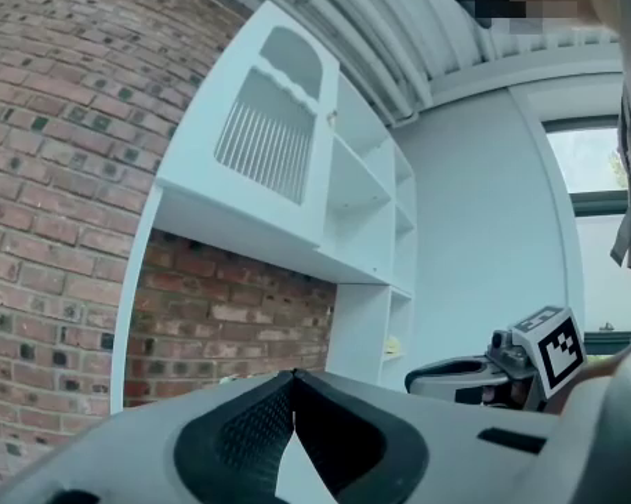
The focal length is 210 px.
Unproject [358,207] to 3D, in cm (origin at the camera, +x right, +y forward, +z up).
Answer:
(18.0, 87.4, 18.5)

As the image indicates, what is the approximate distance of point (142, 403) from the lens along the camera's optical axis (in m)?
0.35

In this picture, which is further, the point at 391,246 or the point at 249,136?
the point at 391,246

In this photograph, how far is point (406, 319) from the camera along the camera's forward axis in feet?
2.92

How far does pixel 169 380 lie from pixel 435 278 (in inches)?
52.73

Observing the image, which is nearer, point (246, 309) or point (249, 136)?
point (249, 136)

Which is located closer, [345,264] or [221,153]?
[221,153]

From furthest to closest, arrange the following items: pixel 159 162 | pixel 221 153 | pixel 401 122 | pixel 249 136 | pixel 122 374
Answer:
pixel 401 122 > pixel 159 162 > pixel 249 136 > pixel 221 153 > pixel 122 374

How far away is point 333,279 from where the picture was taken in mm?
793

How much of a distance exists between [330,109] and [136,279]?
56.1 centimetres

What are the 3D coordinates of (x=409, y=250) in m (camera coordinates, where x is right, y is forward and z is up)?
(0.451, 0.982, 0.010)

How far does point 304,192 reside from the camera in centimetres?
39.4

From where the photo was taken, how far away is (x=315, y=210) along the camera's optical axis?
1.345 ft

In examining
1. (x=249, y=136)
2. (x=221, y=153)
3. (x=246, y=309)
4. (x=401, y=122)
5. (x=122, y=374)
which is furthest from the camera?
(x=401, y=122)

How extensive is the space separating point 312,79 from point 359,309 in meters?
0.74

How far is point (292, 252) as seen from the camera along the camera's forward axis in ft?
1.57

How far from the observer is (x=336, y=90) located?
1.735 feet

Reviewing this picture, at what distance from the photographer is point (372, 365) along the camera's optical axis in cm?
66.7

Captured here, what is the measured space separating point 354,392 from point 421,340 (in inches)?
49.94

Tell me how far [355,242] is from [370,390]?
775mm

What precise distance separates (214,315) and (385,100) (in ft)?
5.46

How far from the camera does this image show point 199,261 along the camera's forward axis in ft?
1.72

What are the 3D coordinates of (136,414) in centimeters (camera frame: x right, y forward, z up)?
(-5.9, 4.3, -5.5)
